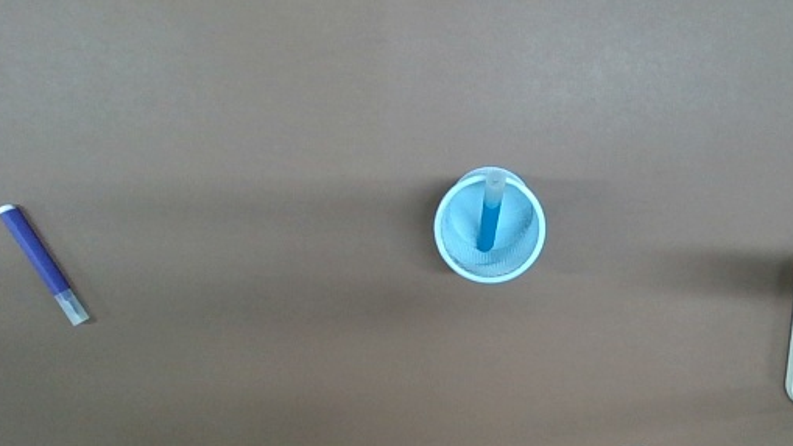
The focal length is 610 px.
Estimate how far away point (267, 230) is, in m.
0.59
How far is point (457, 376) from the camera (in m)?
0.62
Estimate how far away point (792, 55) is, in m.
0.55
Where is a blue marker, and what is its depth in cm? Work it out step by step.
Position in the image: (11, 214)
Endpoints: (4, 204), (83, 322)
Apparent span = √((83 − 4)² + (322 − 204)²) = 142 px
Real span ≈ 13.4 cm
Depth = focal length × real span ÷ apparent span = 610 × 13.4 ÷ 142 = 57.6 cm
